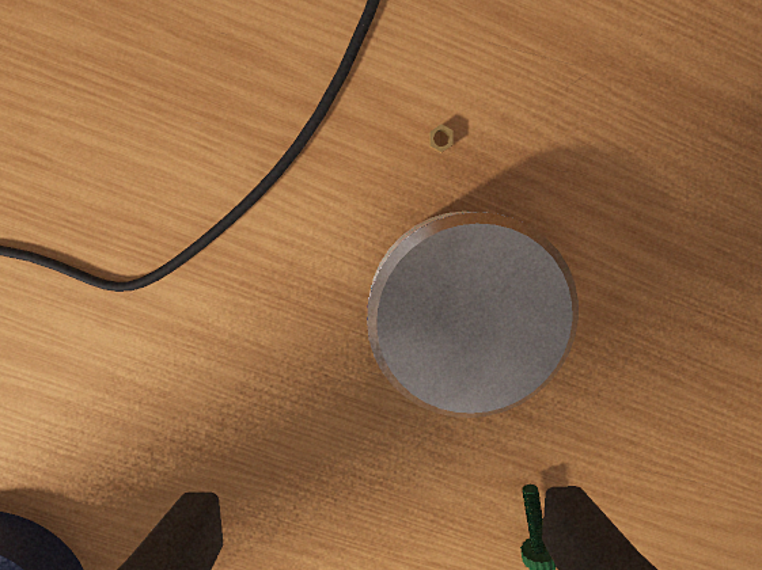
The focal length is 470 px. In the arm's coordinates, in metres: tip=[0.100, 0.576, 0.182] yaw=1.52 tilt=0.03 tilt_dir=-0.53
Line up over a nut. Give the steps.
Nut: at (448, 135)
Where the gripper would land: (384, 359)
Offset right in the picture ~ 0.029 m
Offset up in the picture ~ 0.100 m
Picture right, in the arm's axes = (cos(yaw), sin(yaw)) = (cos(1.52), sin(1.52)) = (0.051, 0.999)
Picture up, in the arm's axes = (-sin(yaw), cos(yaw)) = (-0.999, 0.051)
Move = offset right * picture right + offset up * picture up = 0.029 * (0.051, 0.999) + 0.100 * (-0.999, 0.051) = (-0.098, 0.034) m
Target = tip + move = (0.100, 0.576) + (-0.098, 0.034) = (0.002, 0.610) m
Distance to move = sqrt((-0.098)**2 + 0.034**2) = 0.104 m
Lined up already (within 0.02 m)? 0.104 >= 0.02, so no
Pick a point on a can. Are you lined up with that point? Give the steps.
Can: at (472, 314)
Where the gripper would land: (384, 359)
Offset right in the picture ~ 0.036 m
Offset up in the picture ~ 0.030 m
Picture right, in the arm's axes = (cos(yaw), sin(yaw)) = (cos(1.52), sin(1.52)) = (0.051, 0.999)
Picture up, in the arm's axes = (-sin(yaw), cos(yaw)) = (-0.999, 0.051)
Move = offset right * picture right + offset up * picture up = 0.036 * (0.051, 0.999) + 0.030 * (-0.999, 0.051) = (-0.028, 0.037) m
Target = tip + move = (0.100, 0.576) + (-0.028, 0.037) = (0.072, 0.613) m
Distance to move = sqrt((-0.028)**2 + 0.037**2) = 0.046 m
Lined up (within 0.02 m)? 0.046 >= 0.02, so no
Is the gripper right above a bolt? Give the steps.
Bolt: at (535, 546)
Where the gripper would land: (384, 359)
Offset right in the picture ~ 0.076 m
Offset up in the picture ~ -0.096 m
Picture right, in the arm's axes = (cos(yaw), sin(yaw)) = (cos(1.52), sin(1.52)) = (0.051, 0.999)
Picture up, in the arm's axes = (-sin(yaw), cos(yaw)) = (-0.999, 0.051)
Move = offset right * picture right + offset up * picture up = 0.076 * (0.051, 0.999) + (-0.096) * (-0.999, 0.051) = (0.100, 0.071) m
Target = tip + move = (0.100, 0.576) + (0.100, 0.071) = (0.200, 0.647) m
Distance to move = sqrt(0.100**2 + 0.071**2) = 0.123 m
Lined up (within 0.02 m)? 0.123 >= 0.02, so no
